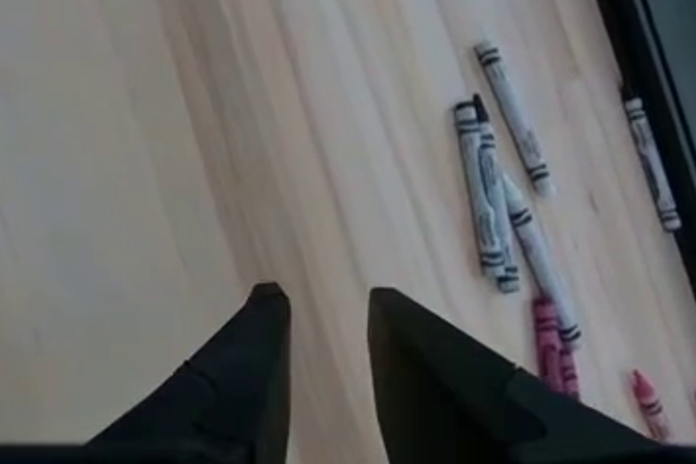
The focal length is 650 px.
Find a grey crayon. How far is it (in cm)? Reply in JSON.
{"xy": [488, 54], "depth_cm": 30.5}
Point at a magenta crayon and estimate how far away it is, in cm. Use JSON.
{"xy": [549, 345], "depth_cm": 29.1}
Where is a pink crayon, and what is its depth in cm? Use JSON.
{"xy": [645, 392], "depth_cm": 32.4}
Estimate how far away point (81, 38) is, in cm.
21.2
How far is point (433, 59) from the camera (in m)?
0.292
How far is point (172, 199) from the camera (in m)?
0.218
